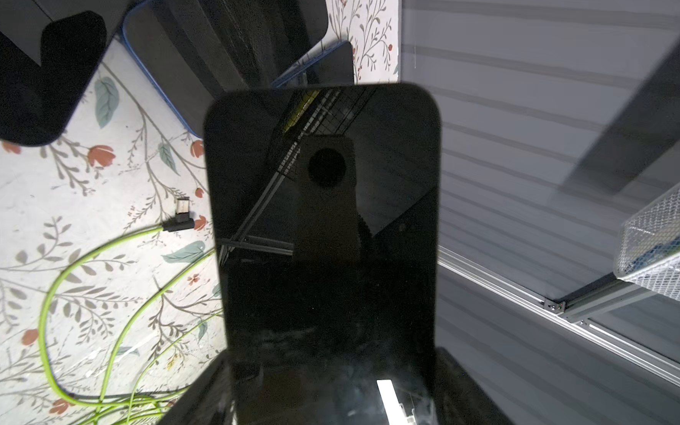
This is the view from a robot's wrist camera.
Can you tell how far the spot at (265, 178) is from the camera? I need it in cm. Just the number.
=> 7.2
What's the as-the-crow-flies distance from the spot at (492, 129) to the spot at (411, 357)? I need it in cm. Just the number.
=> 44.3
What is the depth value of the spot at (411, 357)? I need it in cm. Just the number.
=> 8.4
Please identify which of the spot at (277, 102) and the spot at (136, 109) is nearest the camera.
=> spot at (277, 102)
